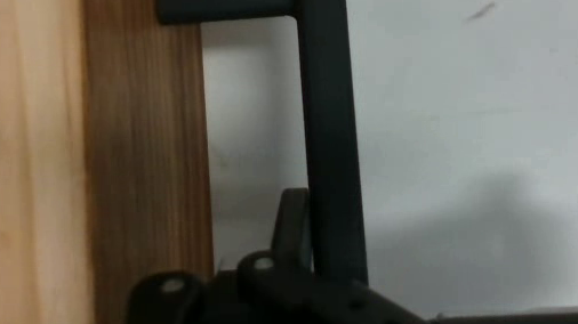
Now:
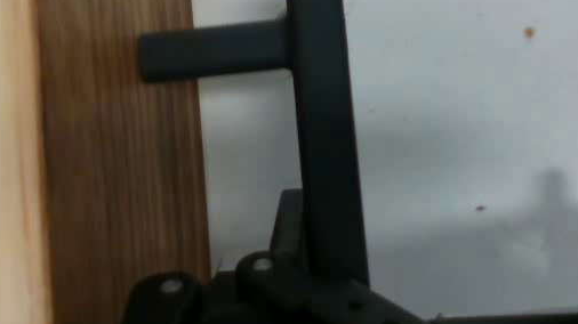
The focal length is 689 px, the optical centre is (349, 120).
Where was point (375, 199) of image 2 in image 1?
[557, 131]
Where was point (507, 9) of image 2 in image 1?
out of view
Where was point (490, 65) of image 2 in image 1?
out of view
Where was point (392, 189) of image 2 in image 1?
[573, 123]
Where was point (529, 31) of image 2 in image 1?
out of view
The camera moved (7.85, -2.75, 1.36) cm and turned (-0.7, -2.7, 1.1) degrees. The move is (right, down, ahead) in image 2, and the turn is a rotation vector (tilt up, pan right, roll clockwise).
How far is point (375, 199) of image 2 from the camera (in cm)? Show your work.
In image 1: (557, 131)
Lens distortion: small
With the camera's turn undone = (557, 131) rotated by (0.7, 2.7, -1.1) degrees = (593, 118)
Shift in x = 593 - 375 = 218 px
Pixels from centre = 593 - 349 = 244 px
Depth = (focal length × move right - pixels from centre × move ahead) / shift = (689 × 7.85 - 244 × 1.36) / 218 = (5408.65 - 331.84) / 218 = 5076.81 / 218 = 23.3 cm
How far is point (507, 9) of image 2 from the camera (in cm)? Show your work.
In image 1: out of view, so can't triangulate
Estimated depth ≈ 23.9 cm
